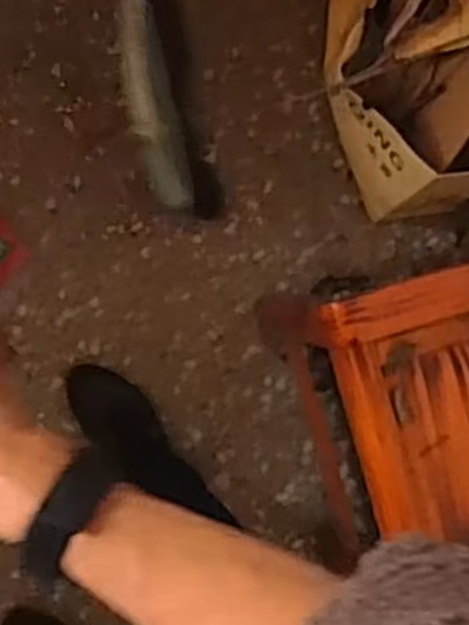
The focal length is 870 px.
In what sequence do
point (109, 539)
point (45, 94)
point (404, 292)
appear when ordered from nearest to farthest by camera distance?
point (109, 539) < point (404, 292) < point (45, 94)

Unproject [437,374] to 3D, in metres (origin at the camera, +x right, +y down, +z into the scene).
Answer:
(0.206, 0.061, 0.953)

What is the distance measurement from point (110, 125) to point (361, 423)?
0.573 meters

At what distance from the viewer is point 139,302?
1.265 meters

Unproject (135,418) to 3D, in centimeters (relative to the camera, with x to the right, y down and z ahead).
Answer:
(-13.7, 14.2, 119.4)

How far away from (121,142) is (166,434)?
16.70 inches

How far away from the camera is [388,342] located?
938 millimetres

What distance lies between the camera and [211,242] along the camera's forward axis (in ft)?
4.141

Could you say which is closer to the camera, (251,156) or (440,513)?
(440,513)

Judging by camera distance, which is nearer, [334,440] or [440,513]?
[440,513]

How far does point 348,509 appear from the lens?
4.067 ft

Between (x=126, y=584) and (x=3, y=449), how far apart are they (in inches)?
3.27

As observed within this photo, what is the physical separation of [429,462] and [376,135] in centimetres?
40.4

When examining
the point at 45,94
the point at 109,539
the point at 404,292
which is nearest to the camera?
the point at 109,539

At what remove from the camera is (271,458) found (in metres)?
1.292

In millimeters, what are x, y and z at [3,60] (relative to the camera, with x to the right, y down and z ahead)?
(-337, -369, 1212)

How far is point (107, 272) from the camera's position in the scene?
125.3 centimetres

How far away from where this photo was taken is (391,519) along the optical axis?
0.957m

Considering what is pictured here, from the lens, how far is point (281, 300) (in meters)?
1.283

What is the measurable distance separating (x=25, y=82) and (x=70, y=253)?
0.260 m

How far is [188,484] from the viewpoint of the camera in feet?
3.900

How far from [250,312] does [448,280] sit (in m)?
0.389

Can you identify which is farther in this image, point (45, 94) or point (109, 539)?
point (45, 94)
